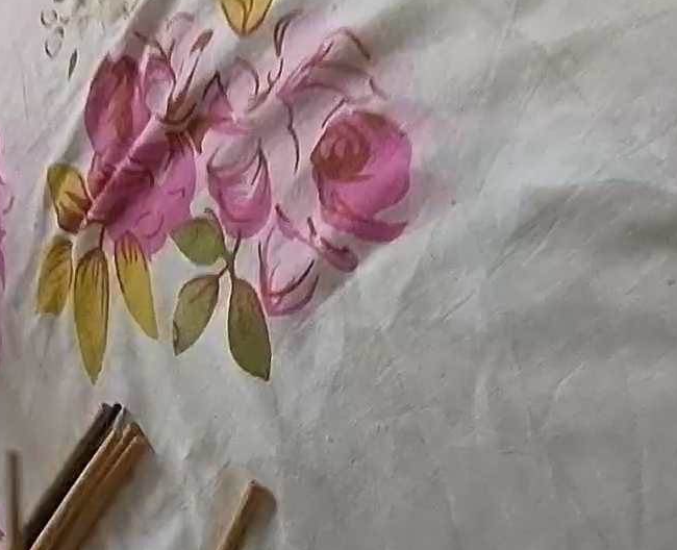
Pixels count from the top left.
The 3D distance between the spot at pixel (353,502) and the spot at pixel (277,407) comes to four centimetres.
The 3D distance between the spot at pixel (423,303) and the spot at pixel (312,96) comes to seven centimetres.
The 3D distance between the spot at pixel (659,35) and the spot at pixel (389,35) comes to eight centimetres.
